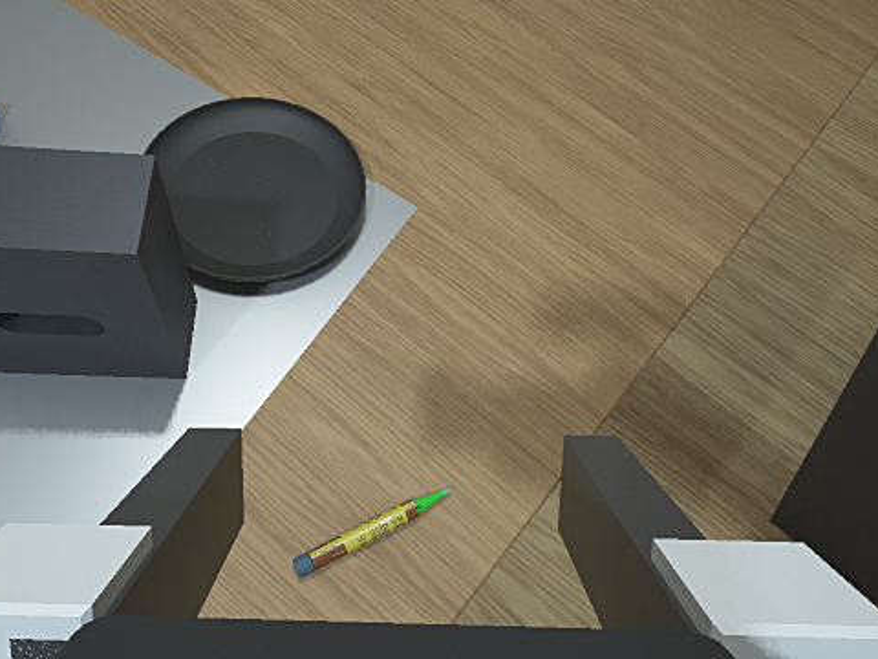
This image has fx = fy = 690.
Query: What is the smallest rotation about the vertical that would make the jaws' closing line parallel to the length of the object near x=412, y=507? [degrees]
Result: 29
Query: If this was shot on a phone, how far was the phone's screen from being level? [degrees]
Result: 29
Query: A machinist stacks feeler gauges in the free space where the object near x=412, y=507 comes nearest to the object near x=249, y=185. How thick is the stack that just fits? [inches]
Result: 5.8
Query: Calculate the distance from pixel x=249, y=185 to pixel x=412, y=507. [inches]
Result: 9.2
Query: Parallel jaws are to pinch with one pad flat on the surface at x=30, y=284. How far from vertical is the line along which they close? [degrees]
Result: 90
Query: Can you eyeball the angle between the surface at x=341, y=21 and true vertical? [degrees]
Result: 90
